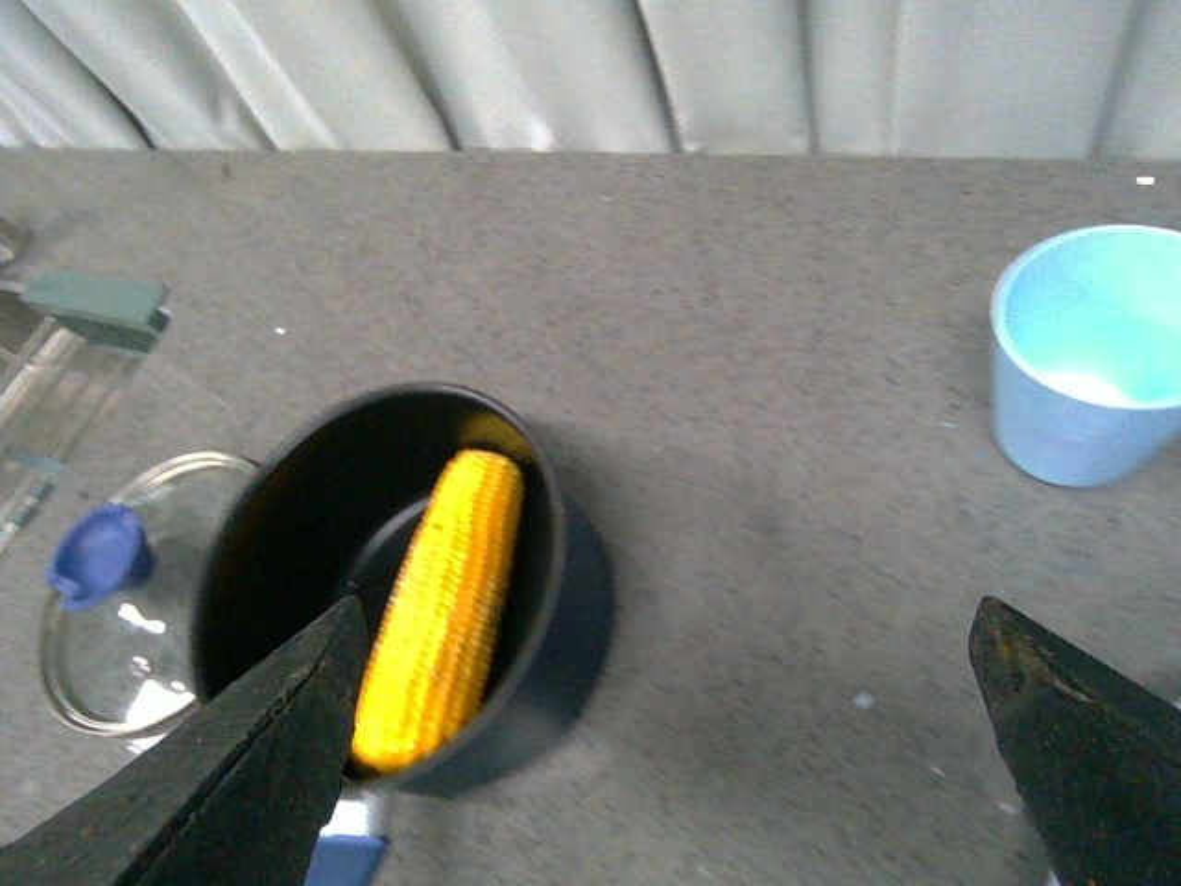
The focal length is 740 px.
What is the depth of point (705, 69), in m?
0.40
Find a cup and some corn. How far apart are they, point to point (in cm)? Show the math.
Cup: pixel (1089, 303), depth ≈ 27.6 cm
Corn: pixel (425, 682), depth ≈ 30.3 cm
Difference in the image plane ≈ 29.9 cm
Depth difference = 30.3 − 27.6 = 2.7 cm
Total distance = √(difference in the image plane² + depth difference²) = √(29.9² + 2.7²) = 30.0 cm
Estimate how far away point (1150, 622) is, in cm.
26.9
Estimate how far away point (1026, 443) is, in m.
0.29
